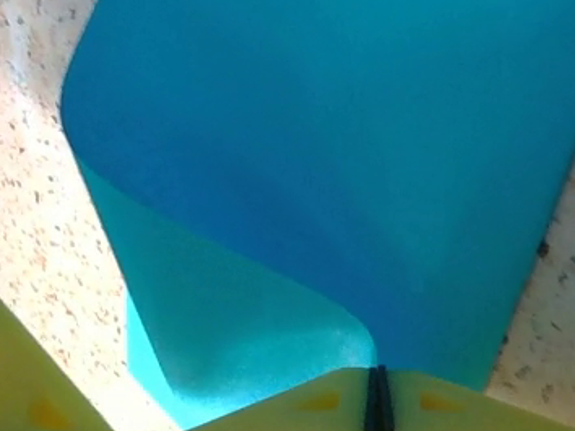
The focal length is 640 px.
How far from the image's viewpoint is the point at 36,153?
190mm

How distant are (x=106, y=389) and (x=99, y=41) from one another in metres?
0.115

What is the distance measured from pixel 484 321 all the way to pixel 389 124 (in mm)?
31

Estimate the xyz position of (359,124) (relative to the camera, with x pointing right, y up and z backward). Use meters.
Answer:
(0.011, 0.014, -0.093)

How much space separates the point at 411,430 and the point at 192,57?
7.7 cm

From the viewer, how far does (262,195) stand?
0.115 metres

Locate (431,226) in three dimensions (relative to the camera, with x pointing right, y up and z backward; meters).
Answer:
(0.021, -0.002, -0.090)

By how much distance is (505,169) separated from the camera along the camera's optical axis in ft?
0.256

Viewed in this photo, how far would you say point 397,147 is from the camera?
0.294 ft

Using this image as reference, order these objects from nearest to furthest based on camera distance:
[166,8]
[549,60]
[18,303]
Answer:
1. [549,60]
2. [166,8]
3. [18,303]

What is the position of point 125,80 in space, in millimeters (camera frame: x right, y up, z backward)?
(-33, 28, -135)

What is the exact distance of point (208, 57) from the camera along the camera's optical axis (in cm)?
11.4

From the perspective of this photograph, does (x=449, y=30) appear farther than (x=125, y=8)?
No

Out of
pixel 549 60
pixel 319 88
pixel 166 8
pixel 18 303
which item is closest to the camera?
pixel 549 60

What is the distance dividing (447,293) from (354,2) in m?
0.044

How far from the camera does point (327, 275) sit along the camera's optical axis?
0.358ft

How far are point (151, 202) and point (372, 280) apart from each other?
5.8 centimetres

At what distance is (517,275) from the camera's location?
0.082 metres

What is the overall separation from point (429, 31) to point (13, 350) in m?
0.072

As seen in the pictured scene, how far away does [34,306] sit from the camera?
9.16 inches

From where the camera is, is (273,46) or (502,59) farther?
(273,46)

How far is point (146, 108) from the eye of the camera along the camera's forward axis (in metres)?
0.132

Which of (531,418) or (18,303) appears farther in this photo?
(18,303)
